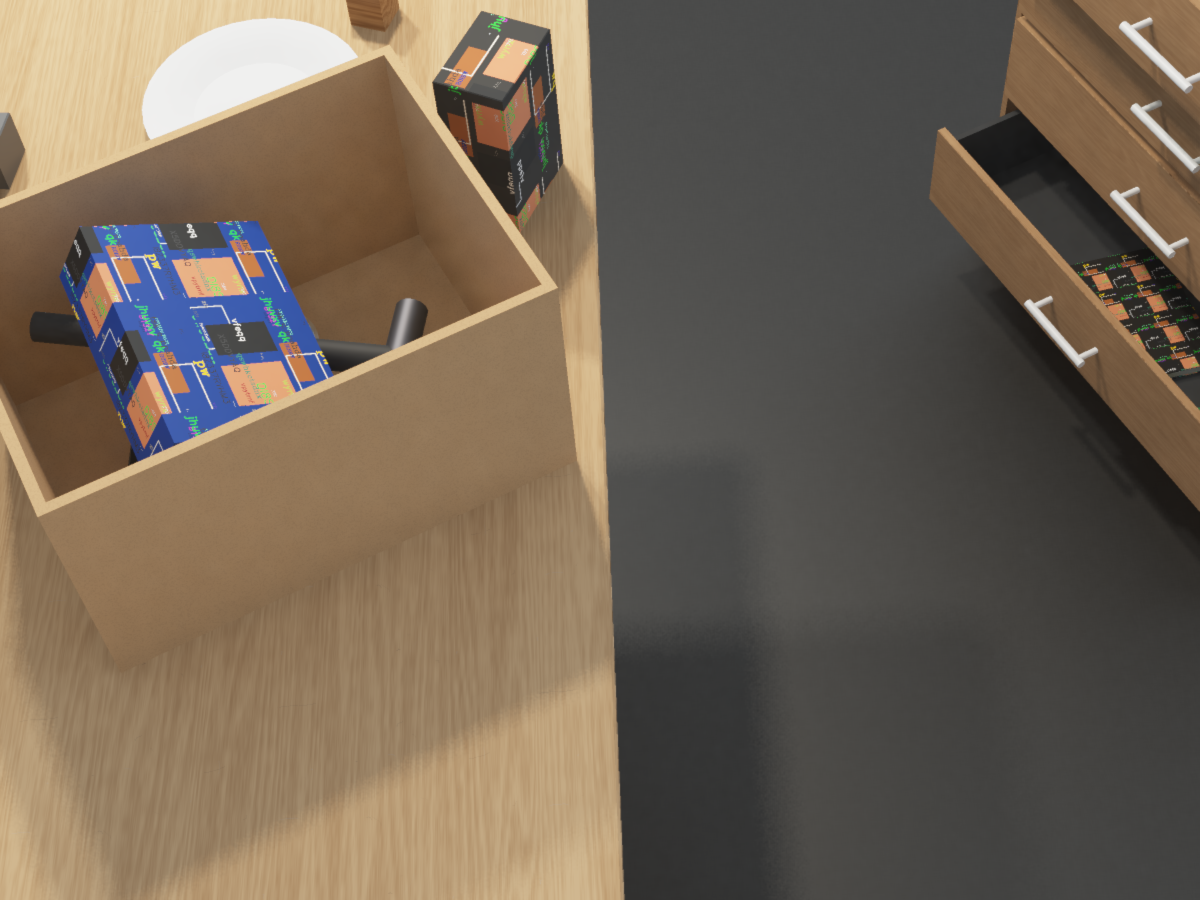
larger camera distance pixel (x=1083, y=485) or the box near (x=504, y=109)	pixel (x=1083, y=485)
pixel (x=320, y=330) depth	166 centimetres
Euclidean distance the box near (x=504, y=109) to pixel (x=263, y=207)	22 centimetres
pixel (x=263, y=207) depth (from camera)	161 centimetres
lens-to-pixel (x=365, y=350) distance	150 centimetres
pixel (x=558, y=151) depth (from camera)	175 centimetres
